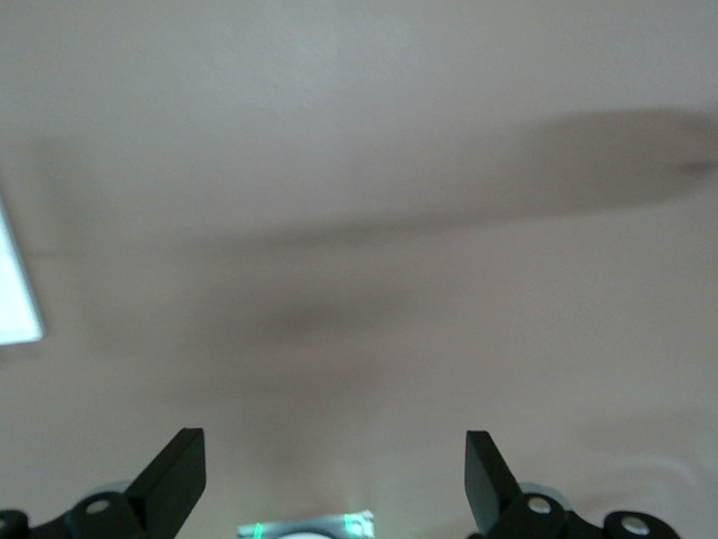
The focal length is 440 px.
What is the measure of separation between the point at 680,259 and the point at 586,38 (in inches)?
12.43

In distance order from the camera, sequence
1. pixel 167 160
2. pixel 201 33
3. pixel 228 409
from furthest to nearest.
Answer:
pixel 228 409 → pixel 167 160 → pixel 201 33

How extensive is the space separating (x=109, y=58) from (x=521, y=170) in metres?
0.46

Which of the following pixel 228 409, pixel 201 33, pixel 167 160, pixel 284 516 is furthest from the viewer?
pixel 284 516

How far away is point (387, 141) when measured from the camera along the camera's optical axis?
49.9cm

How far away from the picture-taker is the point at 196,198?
497mm

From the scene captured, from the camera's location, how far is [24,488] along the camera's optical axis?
1.929 feet

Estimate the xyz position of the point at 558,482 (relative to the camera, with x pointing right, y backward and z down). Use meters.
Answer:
(0.311, -0.677, 0.332)

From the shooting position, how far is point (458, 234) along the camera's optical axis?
54.0 centimetres

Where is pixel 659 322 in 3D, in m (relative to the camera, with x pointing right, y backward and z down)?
(0.419, -0.606, 0.074)

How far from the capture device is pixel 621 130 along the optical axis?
519 millimetres

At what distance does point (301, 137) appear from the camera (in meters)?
0.49

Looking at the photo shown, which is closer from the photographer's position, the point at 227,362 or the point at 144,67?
the point at 144,67

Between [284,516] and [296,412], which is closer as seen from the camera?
[296,412]

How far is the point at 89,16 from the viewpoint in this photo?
1.430 feet

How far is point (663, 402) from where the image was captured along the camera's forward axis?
0.65 meters

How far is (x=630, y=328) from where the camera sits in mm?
604

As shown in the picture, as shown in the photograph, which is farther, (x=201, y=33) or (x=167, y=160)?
(x=167, y=160)

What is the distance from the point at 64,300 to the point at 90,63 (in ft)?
0.87

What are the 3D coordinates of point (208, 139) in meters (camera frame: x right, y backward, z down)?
(-0.163, -0.480, -0.140)

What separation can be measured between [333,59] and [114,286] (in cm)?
35.8

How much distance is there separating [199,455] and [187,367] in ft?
1.48

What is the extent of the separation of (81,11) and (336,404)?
1.711 feet
